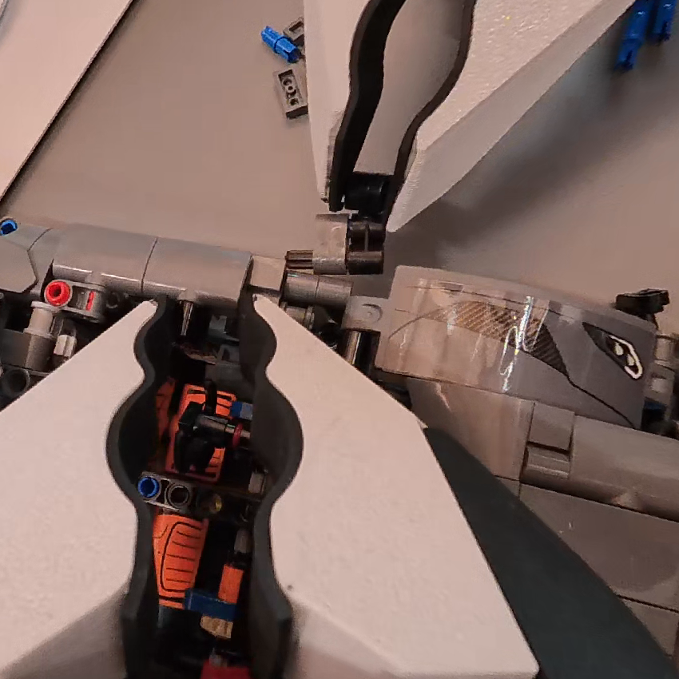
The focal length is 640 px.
[INFO] pixel column 316, row 568 depth value: 7.3 cm
[INFO] pixel column 192, row 516 depth (from camera): 14.4 cm
[INFO] more distant: pixel column 639, row 229 or pixel column 323, row 288: pixel column 639, row 229
[INFO] depth of pixel column 77, row 282: 14.9 cm
